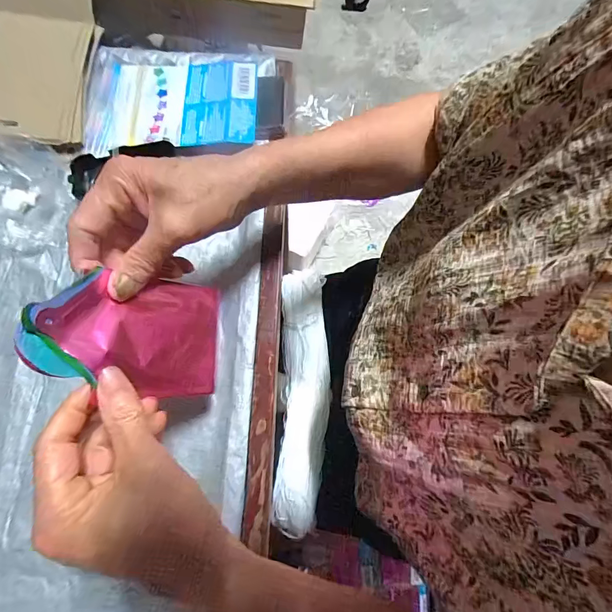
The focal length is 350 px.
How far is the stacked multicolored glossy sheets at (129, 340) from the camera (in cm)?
25.3
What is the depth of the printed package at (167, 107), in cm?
40.8
